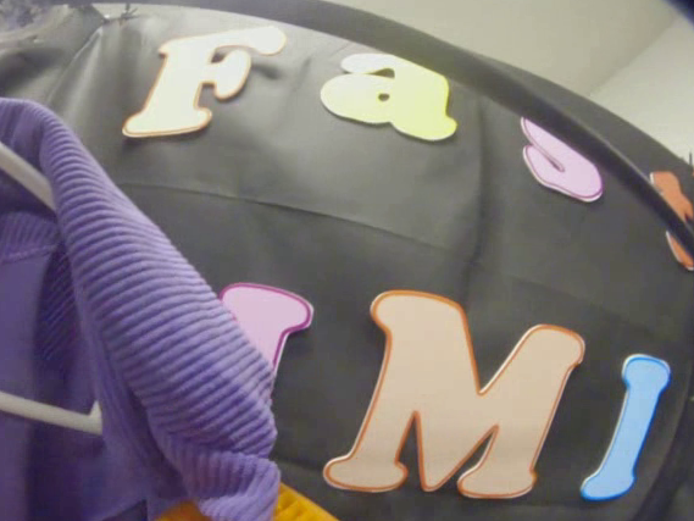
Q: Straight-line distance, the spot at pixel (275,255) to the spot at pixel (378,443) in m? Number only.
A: 0.301
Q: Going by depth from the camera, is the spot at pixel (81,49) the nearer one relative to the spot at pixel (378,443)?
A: no
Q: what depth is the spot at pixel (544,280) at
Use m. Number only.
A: 0.540
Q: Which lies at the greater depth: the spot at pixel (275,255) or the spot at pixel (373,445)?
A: spot at pixel (275,255)
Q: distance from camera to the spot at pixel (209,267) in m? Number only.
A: 0.487
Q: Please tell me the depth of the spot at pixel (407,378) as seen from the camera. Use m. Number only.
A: 0.448
